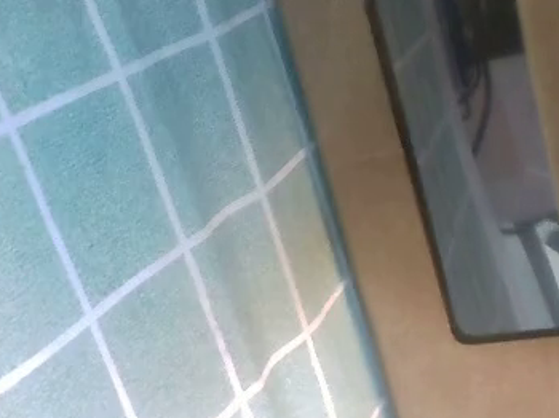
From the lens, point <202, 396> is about 26 cm away.
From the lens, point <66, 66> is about 23 cm away.
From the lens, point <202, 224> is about 27 cm away.
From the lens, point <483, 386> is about 32 cm away.
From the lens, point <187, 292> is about 26 cm away.
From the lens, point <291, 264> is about 30 cm away.
